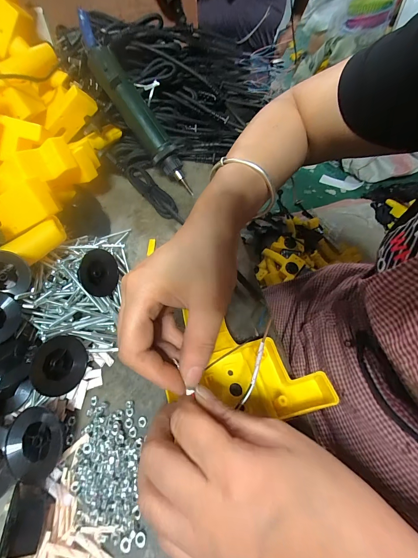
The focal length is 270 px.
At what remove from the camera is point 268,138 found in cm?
25.8

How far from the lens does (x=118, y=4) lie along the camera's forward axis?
40.9 cm

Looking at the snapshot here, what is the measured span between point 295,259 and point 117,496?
3.408 feet

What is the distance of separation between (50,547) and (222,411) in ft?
0.479

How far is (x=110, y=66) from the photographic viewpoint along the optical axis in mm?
318

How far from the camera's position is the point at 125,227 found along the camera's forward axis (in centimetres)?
35.7

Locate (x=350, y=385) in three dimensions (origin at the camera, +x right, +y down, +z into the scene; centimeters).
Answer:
(15.2, 11.3, 34.5)

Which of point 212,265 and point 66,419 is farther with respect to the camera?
point 66,419

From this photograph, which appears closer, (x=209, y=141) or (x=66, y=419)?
(x=66, y=419)

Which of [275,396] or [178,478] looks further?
[275,396]

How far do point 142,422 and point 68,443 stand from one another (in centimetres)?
6.3

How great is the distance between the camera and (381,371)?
33.3 centimetres

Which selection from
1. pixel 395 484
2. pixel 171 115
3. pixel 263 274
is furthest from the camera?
pixel 263 274

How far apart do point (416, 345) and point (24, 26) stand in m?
0.622

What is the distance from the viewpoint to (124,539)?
199 mm

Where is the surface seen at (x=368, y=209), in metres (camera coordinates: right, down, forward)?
(0.803, -0.383, 1.486)

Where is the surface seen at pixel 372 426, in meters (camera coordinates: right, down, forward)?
(0.162, 0.147, 0.328)

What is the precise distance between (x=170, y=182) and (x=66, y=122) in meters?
0.185

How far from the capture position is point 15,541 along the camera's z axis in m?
0.176

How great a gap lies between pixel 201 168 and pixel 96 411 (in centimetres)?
36.5

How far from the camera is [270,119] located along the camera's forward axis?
0.269 meters

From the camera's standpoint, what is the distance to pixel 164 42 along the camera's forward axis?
381mm

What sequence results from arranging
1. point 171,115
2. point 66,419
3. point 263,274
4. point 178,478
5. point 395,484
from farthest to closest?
point 263,274 > point 171,115 > point 395,484 > point 66,419 > point 178,478
